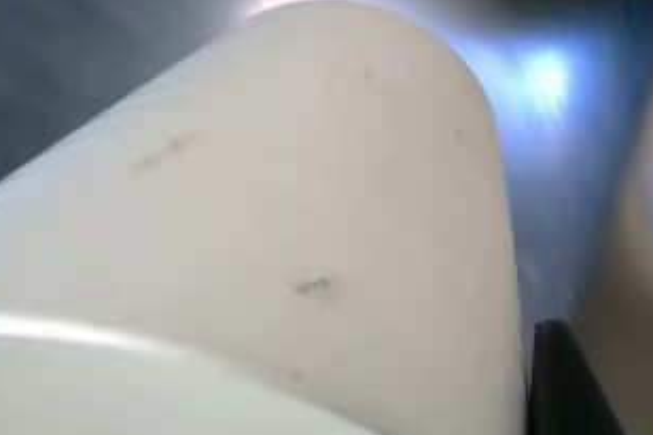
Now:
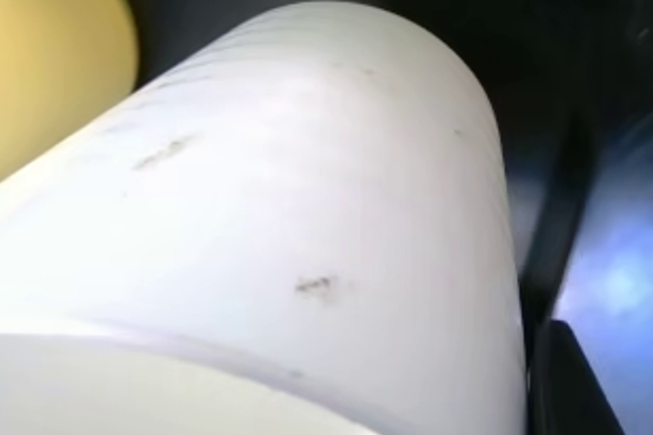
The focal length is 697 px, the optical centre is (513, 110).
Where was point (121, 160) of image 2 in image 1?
on the gripper
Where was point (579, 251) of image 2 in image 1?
out of view
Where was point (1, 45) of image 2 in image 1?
out of view
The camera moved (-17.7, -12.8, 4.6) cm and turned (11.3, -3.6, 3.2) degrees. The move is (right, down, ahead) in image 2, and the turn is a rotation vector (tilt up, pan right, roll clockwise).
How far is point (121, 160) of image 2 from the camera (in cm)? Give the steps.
Match in image 1: it moves with the camera, so can't triangulate
Estimated depth ≈ 7.5 cm
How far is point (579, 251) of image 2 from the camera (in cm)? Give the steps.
Match in image 1: out of view, so can't triangulate
Estimated depth ≈ 17.5 cm
